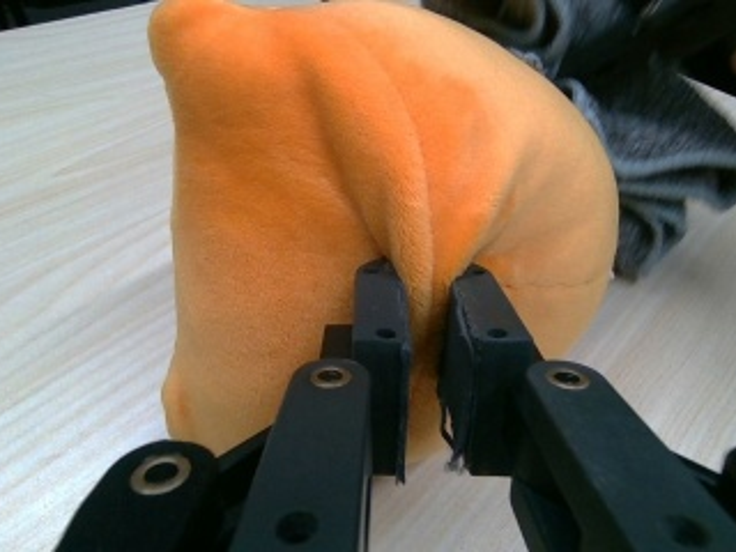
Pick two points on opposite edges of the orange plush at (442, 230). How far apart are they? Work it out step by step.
Physical size ≈ 11.8 cm
Edges: (173, 230), (615, 230)
Apparent size = 615 - 173 = 442 px
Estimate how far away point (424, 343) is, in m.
0.105
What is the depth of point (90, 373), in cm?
17.3
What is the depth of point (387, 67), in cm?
9.8
